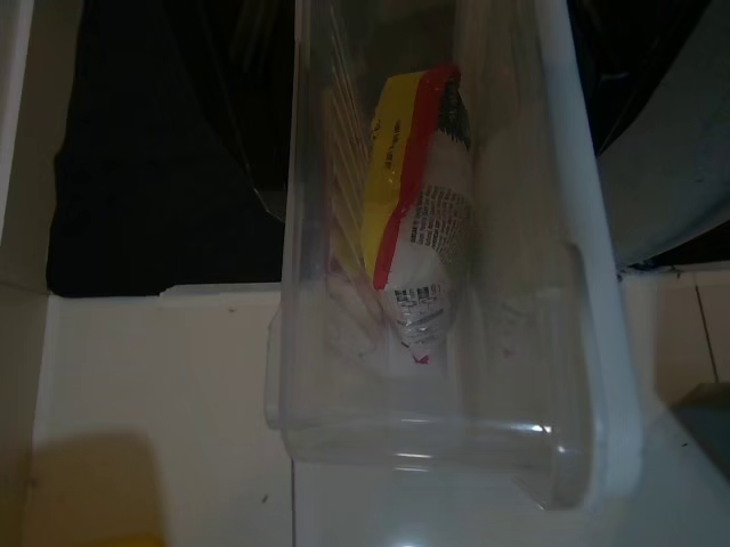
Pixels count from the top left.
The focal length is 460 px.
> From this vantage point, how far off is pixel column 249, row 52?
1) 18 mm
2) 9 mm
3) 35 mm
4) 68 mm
4
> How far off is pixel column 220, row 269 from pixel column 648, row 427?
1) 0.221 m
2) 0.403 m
2
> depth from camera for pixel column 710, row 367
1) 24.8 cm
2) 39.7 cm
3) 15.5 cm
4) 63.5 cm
2
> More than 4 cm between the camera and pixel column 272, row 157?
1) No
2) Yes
2
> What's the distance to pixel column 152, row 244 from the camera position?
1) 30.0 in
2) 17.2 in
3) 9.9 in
2
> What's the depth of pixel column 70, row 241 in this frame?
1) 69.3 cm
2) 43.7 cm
2
